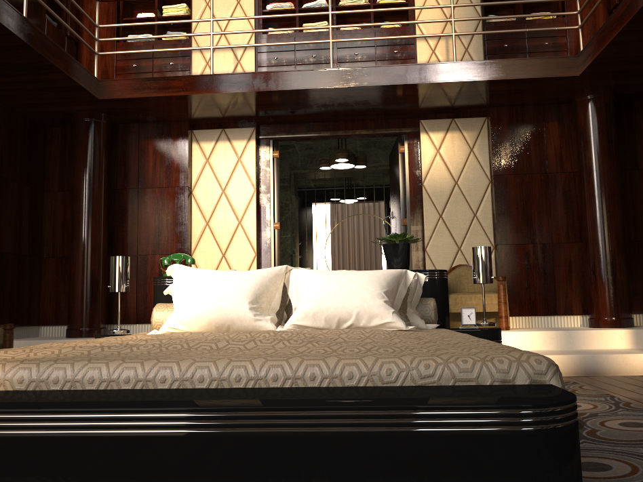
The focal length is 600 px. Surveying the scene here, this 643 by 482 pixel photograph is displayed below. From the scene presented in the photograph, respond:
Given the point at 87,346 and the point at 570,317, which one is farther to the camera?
the point at 570,317

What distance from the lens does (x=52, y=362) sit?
1242 millimetres

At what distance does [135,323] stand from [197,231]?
3.21 feet

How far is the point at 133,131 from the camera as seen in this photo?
5504 mm

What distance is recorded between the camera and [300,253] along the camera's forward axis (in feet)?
23.9

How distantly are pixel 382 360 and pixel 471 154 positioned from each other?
445cm

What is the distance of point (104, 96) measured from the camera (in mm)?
4875

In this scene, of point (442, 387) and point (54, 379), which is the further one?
point (54, 379)

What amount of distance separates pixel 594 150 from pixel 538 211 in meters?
0.67

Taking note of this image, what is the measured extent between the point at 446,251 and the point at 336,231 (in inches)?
87.9

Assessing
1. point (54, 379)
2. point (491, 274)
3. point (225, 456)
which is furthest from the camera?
point (491, 274)

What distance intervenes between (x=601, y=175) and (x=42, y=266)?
4853 mm

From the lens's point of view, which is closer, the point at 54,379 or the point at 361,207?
the point at 54,379

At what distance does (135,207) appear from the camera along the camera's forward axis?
543 cm

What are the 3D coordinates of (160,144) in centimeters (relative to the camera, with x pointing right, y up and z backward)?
(-147, 88, -548)

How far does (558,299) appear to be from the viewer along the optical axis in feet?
16.6

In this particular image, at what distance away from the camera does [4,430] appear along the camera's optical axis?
3.12 feet

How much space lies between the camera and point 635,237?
506 centimetres

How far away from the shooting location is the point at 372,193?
731 cm

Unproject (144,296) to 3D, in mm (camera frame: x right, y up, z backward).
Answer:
(-1573, -493, -5333)

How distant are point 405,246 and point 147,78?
287 centimetres

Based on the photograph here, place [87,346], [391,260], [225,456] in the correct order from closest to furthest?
[225,456] < [87,346] < [391,260]

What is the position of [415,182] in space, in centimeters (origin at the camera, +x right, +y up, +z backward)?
(86, 54, -549)
